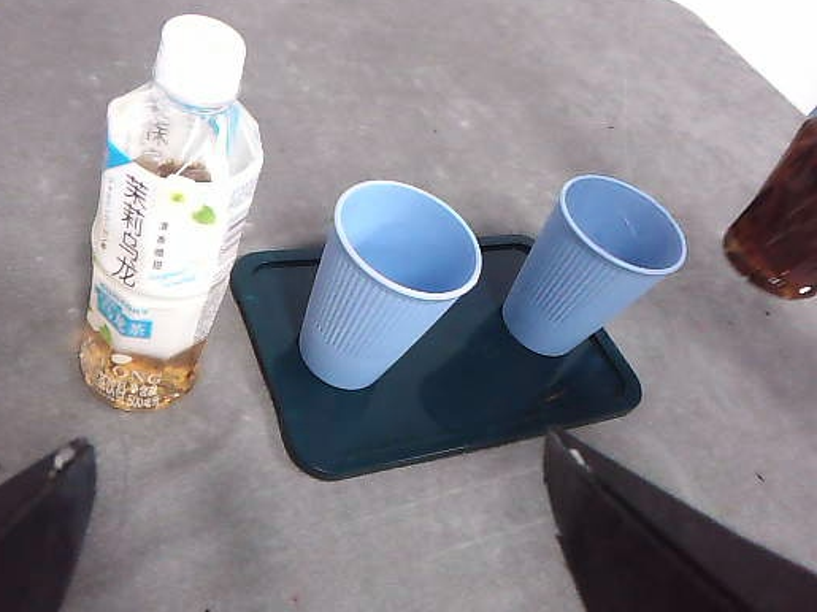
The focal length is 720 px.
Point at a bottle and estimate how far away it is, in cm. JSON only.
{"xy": [184, 162], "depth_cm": 26.7}
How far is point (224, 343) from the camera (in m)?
0.430
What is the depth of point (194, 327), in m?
0.340
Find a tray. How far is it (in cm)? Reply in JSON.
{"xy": [470, 389], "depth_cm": 46.1}
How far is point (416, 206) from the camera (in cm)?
40.7
